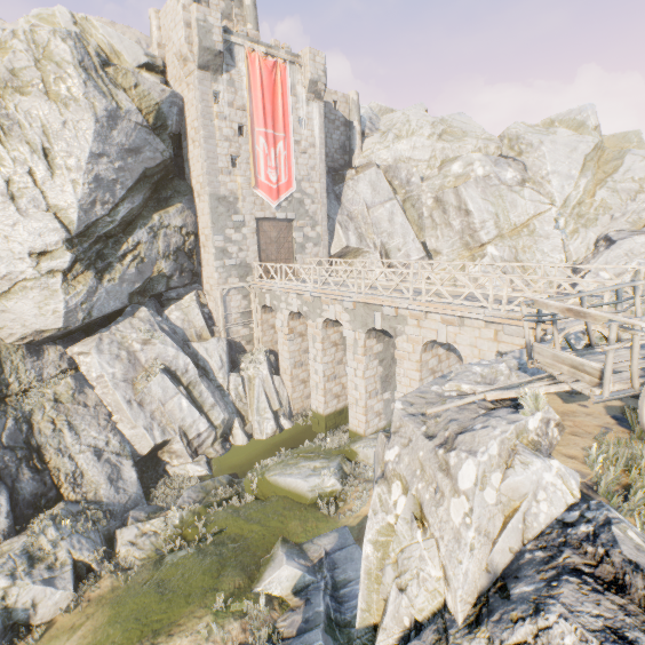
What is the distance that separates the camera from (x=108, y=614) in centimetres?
1094

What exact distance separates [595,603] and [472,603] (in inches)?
38.7

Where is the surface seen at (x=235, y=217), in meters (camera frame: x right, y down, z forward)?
(-5.29, -6.37, 21.88)

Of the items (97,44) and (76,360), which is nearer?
(76,360)

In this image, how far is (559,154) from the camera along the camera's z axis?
28.1 m

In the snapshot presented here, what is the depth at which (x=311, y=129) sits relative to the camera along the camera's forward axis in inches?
969

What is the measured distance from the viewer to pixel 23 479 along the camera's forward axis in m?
13.9

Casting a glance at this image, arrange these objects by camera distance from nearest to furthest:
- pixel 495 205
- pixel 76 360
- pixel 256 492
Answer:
1. pixel 256 492
2. pixel 76 360
3. pixel 495 205

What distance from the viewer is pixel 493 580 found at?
10.9 feet

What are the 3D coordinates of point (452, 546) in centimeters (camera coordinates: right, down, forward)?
(115, 198, 334)

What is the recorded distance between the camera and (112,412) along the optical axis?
56.9ft

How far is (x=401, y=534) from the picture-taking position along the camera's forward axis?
154 inches

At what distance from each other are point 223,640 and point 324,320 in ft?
41.5

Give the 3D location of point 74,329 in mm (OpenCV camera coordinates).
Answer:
(-11751, 321, 17331)

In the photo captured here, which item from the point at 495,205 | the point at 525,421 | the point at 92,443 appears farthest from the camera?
the point at 495,205

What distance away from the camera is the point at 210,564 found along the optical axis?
1155 centimetres

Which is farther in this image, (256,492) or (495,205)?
(495,205)

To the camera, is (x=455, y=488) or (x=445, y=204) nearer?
(x=455, y=488)

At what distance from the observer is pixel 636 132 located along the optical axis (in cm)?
3142

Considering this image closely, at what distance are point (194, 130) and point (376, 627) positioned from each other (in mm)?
23153

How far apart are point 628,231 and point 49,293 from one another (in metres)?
33.7

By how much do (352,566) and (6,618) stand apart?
10.2m

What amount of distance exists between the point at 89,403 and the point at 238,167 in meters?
15.0
